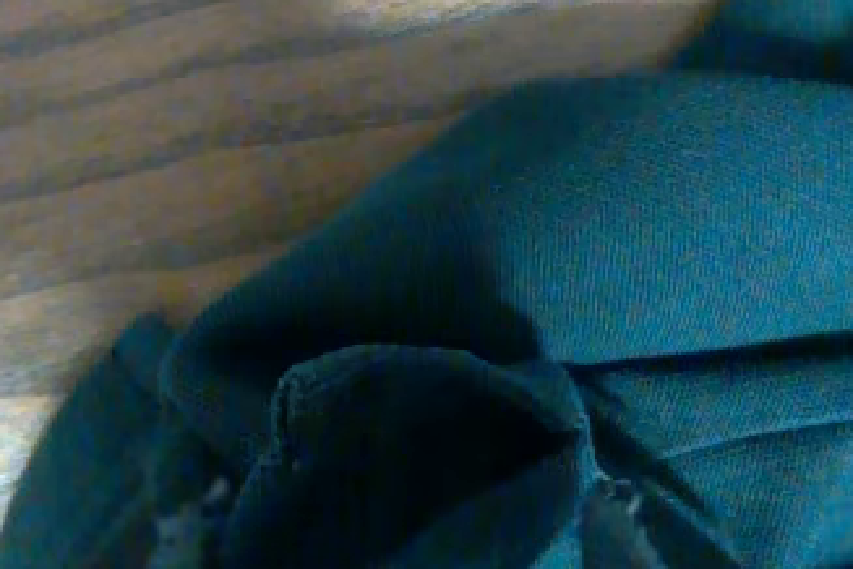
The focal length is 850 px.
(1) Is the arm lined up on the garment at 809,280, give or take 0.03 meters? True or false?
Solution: false
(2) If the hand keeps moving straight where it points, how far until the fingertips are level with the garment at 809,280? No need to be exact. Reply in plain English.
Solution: In the pointing direction, the distance still to close between the jaws and the garment at 809,280 is 0.04 meters.
